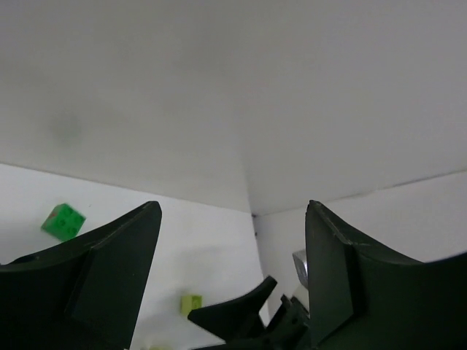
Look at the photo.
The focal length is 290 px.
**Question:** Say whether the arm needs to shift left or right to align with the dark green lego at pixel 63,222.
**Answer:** left

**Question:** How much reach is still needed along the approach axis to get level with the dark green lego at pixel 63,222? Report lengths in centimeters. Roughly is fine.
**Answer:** 8

